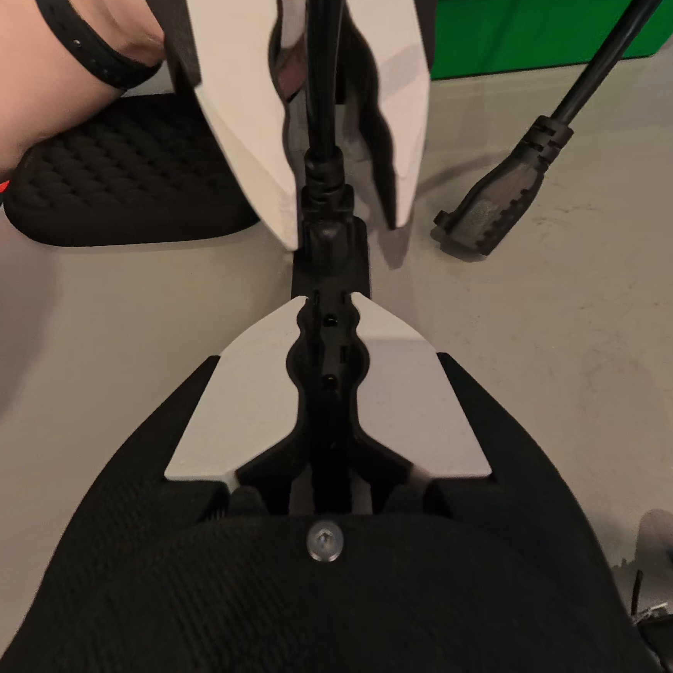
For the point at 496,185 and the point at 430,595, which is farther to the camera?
the point at 496,185

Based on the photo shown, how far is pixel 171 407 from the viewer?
7.9 cm

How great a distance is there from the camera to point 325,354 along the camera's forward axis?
136 millimetres

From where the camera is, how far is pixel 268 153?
3.86 inches

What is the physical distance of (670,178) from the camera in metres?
0.194

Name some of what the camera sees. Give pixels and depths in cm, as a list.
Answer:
- grey table (120, 354): 16.7 cm
- narrow black power strip (332, 354): 13.6 cm
- green box (541, 14): 20.4 cm

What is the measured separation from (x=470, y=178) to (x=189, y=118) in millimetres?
195

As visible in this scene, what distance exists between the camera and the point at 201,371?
9.0cm

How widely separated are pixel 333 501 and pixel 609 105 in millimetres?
319

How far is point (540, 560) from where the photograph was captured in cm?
5.4

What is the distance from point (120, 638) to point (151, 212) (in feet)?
0.646

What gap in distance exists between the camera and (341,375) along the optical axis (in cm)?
13.2

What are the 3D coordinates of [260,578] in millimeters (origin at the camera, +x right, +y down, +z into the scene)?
(-11, 36, 47)

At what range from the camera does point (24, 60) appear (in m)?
0.171

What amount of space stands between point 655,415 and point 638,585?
6.9cm

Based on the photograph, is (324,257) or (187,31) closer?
(187,31)

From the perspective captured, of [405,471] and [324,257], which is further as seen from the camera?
[324,257]

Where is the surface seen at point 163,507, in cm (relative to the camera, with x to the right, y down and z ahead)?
(-3.3, 3.2, 5.9)
